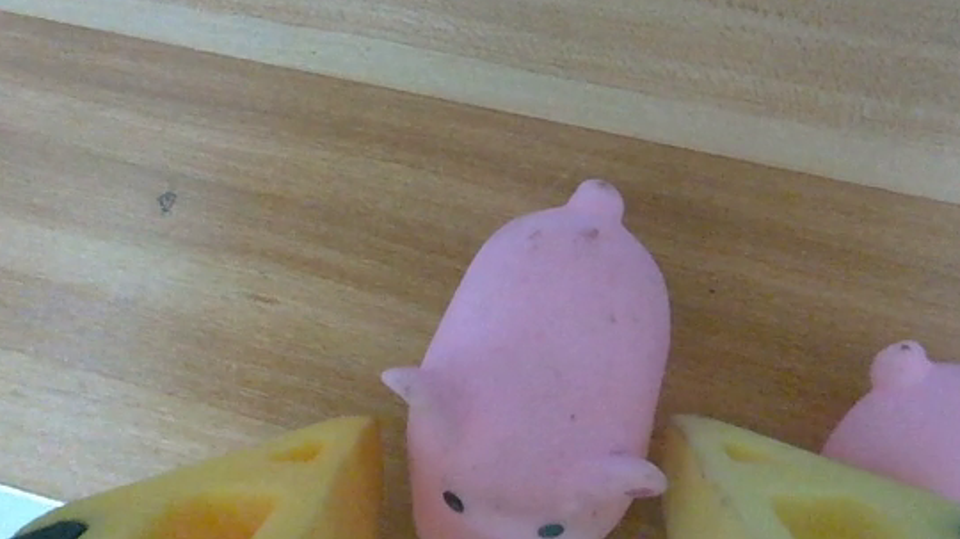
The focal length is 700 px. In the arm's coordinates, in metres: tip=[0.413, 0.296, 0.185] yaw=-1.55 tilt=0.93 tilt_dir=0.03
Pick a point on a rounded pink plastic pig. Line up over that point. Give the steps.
Rounded pink plastic pig: at (957, 431)
Where the gripper would land: (524, 451)
Offset right in the image ≈ 0.049 m
Offset up in the image ≈ 0.001 m
Image right, in the arm's axes = (cos(yaw), sin(yaw)) = (cos(-1.55), sin(-1.55)) = (0.021, -1.000)
Image up, in the arm's axes = (-sin(yaw), cos(yaw)) = (1.000, 0.021)
Move = offset right × image right + offset up × image up = 0.049 × (0.021, -1.000) + 0.001 × (1.000, 0.021) = (0.002, -0.049) m
New position = tip + move = (0.413, 0.296) + (0.002, -0.049) = (0.415, 0.247) m
Length of the move = √(0.002² + (-0.049)²) = 0.049 m
Lined up before the move (within 0.02 m)? 0.049 ≥ 0.02, so no
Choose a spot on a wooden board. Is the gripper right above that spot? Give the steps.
Wooden board: at (139, 335)
Where the gripper would land: (524, 451)
Offset right in the image ≈ -0.061 m
Offset up in the image ≈ 0.018 m
Image right, in the arm's axes = (cos(yaw), sin(yaw)) = (cos(-1.55), sin(-1.55)) = (0.021, -1.000)
Image up, in the arm's axes = (-sin(yaw), cos(yaw)) = (1.000, 0.021)
Move = offset right × image right + offset up × image up = -0.061 × (0.021, -1.000) + 0.018 × (1.000, 0.021) = (0.017, 0.061) m
New position = tip + move = (0.413, 0.296) + (0.017, 0.061) = (0.430, 0.357) m
Length of the move = √(0.017² + 0.061²) = 0.063 m
Lined up (within 0.02 m)? 0.063 ≥ 0.02, so no
